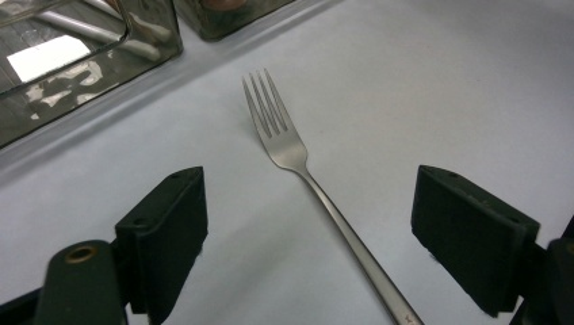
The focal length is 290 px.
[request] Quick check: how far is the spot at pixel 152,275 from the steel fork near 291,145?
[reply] roughly 13.0 centimeters
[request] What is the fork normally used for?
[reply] It is used for picking up and eating food.
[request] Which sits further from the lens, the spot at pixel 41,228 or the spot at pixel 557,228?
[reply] the spot at pixel 557,228
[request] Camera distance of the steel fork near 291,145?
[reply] roughly 18.5 centimeters
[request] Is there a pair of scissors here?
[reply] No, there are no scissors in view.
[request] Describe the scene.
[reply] A silver metal fork lies on a plain, light grey surface between two dark gripper fingers. Smoky see-through containers sit at the top left, and one has pale, rod-like items in it.
